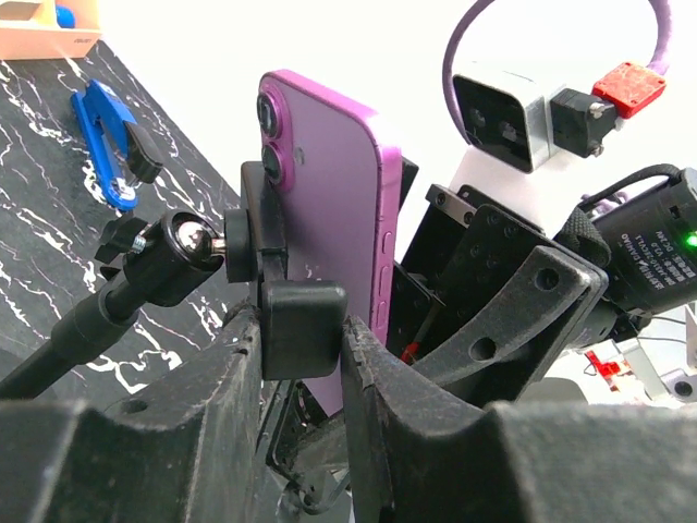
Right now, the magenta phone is 5cm from the gripper tips.
